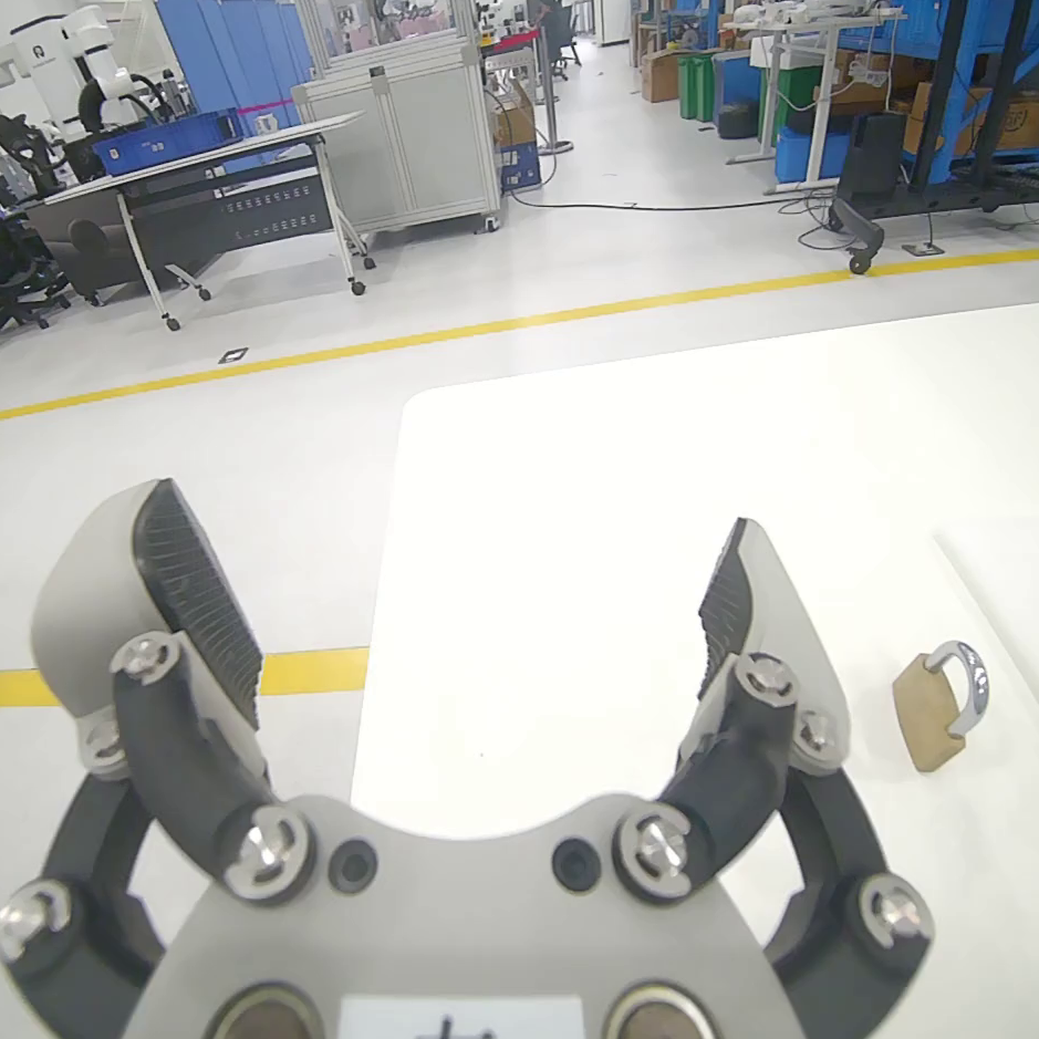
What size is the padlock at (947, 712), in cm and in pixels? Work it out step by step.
Actual size: about 4.2 cm
Edge pixels: (928, 653), (960, 750)
Size in pixels = sqrt((960 - 928)^2 + (750 - 653)^2) = 102 px
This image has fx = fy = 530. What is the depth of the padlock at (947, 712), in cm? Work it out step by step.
Distance = focal length * actual size / size in pixels = 530 * 4.2 / 102 = 21.8 cm
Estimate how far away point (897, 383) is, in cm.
41.8
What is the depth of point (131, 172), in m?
2.299
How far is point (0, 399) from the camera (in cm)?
252.7
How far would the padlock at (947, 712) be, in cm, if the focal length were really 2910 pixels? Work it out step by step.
Distance = focal length * actual size / size in pixels = 2910 * 4.2 / 102 = 119.8 cm
